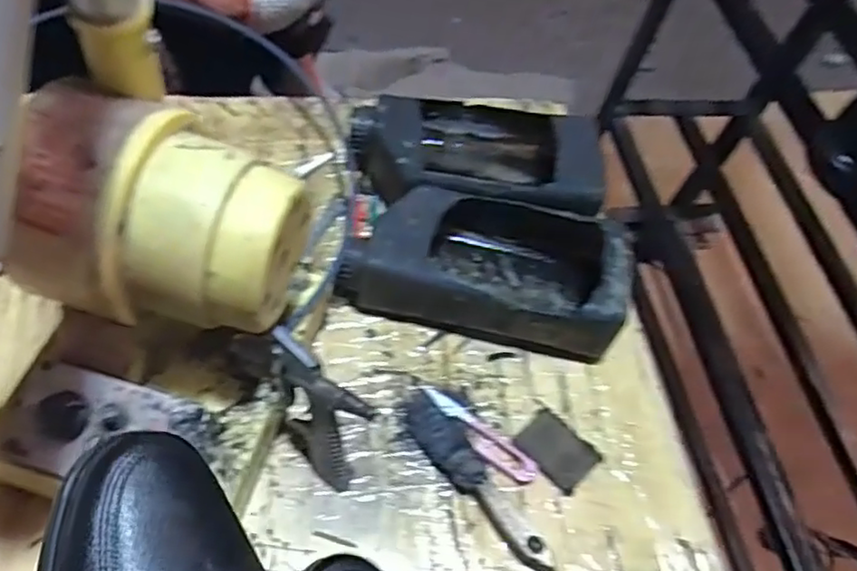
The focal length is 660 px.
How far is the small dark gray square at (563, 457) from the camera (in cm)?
47.9
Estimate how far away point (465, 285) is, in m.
0.508
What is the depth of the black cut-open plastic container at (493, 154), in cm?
59.4
